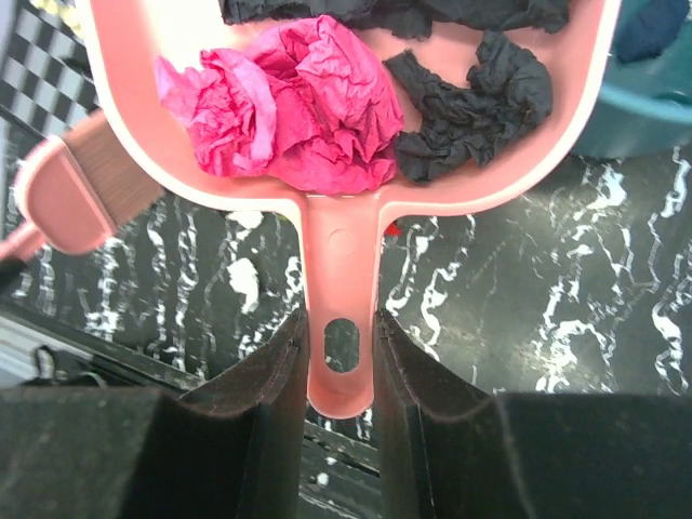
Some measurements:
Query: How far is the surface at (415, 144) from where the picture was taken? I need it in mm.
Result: 134 millimetres
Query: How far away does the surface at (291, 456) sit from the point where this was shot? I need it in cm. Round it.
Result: 9 centimetres
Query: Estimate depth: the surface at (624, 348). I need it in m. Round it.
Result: 0.41 metres
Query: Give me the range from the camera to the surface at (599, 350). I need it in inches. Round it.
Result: 17 inches
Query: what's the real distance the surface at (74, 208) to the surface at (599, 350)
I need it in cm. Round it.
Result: 50 centimetres
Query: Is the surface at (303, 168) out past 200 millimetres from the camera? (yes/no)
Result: no
